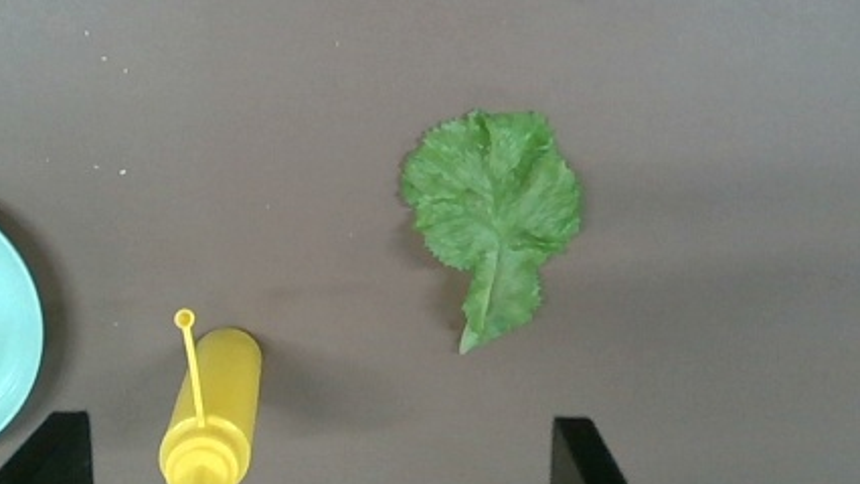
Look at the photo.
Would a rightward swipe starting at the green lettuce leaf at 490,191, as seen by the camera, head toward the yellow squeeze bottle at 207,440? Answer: No
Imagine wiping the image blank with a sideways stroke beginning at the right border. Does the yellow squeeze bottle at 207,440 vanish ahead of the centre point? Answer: No
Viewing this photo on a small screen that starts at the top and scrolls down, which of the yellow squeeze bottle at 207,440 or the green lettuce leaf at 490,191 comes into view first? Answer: The green lettuce leaf
